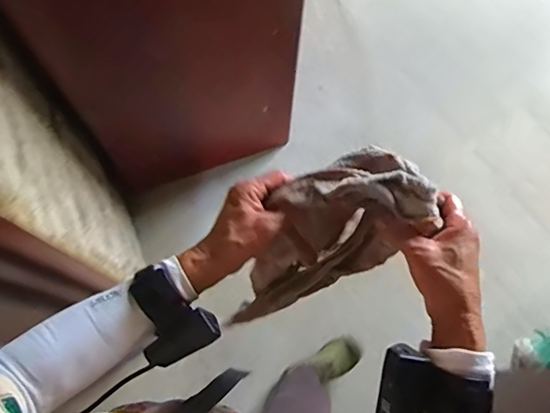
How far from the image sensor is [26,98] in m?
0.826

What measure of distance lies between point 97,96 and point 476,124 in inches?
49.48

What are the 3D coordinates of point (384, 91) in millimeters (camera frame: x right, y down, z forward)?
(400, -419, 1749)

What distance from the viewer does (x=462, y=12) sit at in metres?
1.794

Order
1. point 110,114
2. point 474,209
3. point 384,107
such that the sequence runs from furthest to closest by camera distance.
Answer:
point 384,107 → point 474,209 → point 110,114

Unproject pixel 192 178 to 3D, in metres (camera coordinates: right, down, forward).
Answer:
(-0.250, -0.085, 1.443)

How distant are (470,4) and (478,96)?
38.4cm

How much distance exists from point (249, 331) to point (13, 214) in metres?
0.867

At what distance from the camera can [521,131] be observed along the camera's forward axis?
1622mm

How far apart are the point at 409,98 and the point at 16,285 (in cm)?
153.8

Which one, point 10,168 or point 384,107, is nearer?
point 10,168

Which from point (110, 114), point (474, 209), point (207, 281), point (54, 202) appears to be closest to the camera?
point (207, 281)

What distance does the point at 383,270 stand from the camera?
1.279m

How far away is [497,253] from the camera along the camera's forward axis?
1.506 m

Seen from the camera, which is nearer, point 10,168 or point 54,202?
point 10,168

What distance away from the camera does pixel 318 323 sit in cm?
131.6

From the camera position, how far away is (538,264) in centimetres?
143.4

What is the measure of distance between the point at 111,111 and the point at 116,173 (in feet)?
0.737

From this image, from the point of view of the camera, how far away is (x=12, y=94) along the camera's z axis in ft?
2.514

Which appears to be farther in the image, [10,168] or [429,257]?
[10,168]

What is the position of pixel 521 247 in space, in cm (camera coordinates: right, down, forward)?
(75.9, 12.6, 147.7)

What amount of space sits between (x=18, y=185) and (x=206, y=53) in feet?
1.865

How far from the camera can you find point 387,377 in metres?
0.407
